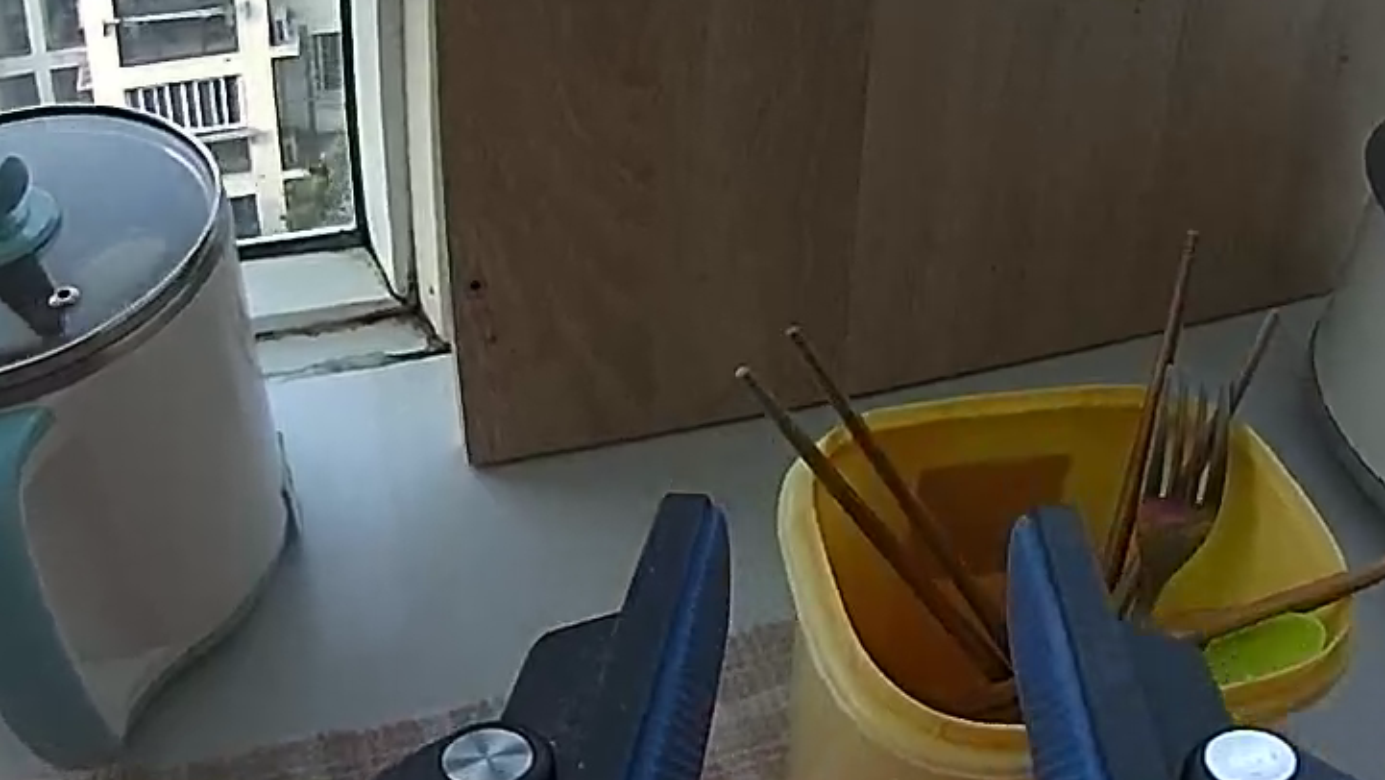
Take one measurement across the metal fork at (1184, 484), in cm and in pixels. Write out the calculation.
True size ≈ 5.9 cm
Endpoints: (1165, 589), (1201, 392)
Size in the image = √((1201 − 1165)² + (589 − 392)²) = 200 px
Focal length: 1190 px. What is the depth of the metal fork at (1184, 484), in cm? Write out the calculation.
Depth = focal length × true size ÷ size in the image = 1190 × 5.9 ÷ 200 = 35.1 cm
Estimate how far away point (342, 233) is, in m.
0.546
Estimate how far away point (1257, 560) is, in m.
0.326
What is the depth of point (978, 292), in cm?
56.1
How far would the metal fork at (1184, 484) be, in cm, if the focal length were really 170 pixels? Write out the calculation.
Depth = focal length × true size ÷ size in the image = 170 × 5.9 ÷ 200 = 5.0 cm
